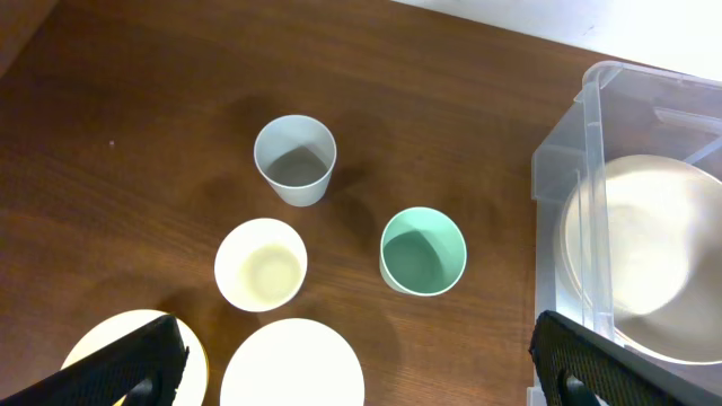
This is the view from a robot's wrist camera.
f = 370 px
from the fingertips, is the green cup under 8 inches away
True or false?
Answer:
False.
